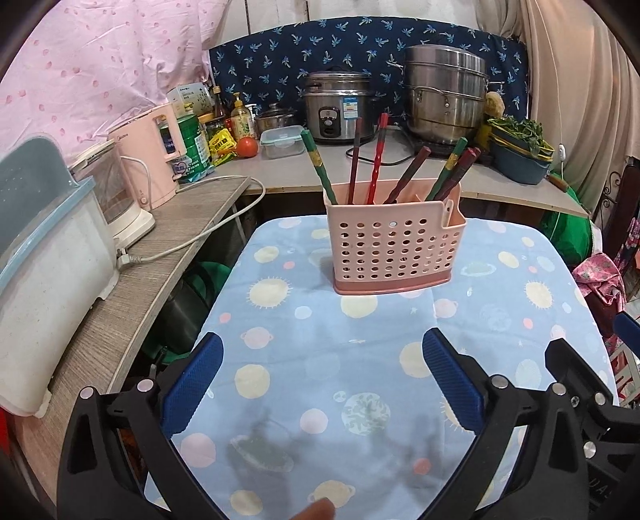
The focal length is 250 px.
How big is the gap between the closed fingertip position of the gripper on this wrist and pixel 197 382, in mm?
72

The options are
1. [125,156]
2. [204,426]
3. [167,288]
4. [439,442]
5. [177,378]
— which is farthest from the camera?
[125,156]

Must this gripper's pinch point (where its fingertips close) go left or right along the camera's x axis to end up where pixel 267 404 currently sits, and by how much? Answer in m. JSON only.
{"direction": "left", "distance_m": 0.061}

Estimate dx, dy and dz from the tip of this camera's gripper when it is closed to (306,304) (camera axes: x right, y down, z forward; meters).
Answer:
(-0.021, 0.029, 0.220)

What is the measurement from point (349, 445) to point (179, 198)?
0.622 metres

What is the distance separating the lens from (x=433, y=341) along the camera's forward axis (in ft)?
0.321

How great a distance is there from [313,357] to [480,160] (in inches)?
30.25

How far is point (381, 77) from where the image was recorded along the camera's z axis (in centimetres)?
80.0

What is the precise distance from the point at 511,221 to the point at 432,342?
0.813 metres

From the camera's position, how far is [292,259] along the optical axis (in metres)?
0.426

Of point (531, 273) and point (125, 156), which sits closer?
point (531, 273)

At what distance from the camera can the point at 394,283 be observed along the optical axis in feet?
1.116

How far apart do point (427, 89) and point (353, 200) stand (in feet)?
1.752

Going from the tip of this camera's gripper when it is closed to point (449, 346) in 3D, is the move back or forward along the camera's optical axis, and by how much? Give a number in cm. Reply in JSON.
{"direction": "back", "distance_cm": 4.1}

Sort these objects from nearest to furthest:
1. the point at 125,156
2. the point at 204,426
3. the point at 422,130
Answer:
the point at 204,426 < the point at 125,156 < the point at 422,130

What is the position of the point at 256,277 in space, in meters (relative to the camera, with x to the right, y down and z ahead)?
(-0.107, 0.030, 0.401)

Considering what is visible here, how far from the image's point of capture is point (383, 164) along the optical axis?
0.621 metres

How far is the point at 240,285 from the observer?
0.391 metres

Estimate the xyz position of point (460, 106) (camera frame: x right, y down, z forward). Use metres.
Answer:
(0.401, -0.442, 0.523)

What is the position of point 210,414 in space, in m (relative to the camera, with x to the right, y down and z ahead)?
(-0.132, 0.185, 0.231)

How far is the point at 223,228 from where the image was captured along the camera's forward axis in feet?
2.091

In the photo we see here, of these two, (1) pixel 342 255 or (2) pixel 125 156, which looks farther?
(2) pixel 125 156

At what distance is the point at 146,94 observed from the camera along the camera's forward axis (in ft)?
1.760

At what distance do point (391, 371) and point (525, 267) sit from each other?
1.089 feet

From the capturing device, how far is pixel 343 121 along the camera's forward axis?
70.0cm

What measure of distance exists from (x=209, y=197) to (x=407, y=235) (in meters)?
0.437

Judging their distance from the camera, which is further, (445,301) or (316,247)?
(316,247)
